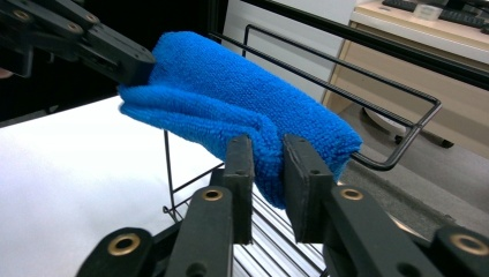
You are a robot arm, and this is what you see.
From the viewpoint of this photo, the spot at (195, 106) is 5.7 in away.
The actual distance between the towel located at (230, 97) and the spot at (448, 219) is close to 59.3 in.
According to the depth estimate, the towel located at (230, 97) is 5.6 in from the camera.
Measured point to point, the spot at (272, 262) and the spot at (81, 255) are 9.7 in apart.
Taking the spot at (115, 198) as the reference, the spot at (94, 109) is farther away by 6.3 in.
